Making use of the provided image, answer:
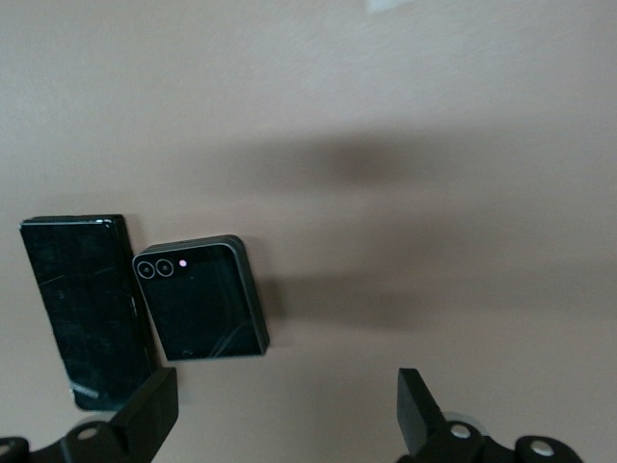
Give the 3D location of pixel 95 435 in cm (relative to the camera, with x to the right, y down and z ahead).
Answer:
(-6.0, 5.6, 10.3)

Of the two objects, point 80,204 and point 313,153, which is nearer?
point 313,153

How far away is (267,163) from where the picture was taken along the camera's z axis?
21.6 centimetres

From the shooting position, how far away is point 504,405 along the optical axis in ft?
0.81

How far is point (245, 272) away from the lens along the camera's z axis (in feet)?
0.76

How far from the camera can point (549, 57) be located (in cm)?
17.8

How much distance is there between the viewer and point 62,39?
8.20 inches

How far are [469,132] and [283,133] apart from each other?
99 millimetres

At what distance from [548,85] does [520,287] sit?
11.1 centimetres

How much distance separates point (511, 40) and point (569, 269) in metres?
0.13

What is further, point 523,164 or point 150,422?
point 523,164

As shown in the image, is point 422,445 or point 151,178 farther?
point 151,178

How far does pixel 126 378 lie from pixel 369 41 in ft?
0.91

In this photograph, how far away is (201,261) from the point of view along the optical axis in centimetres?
22.9

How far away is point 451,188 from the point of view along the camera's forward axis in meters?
0.20

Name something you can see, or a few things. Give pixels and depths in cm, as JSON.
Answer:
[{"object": "slim black slab", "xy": [86, 310], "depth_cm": 25.9}, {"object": "squarish black phone", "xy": [201, 301], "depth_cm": 23.9}]

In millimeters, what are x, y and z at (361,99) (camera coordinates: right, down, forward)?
(26, -72, 197)

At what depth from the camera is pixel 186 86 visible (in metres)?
0.21
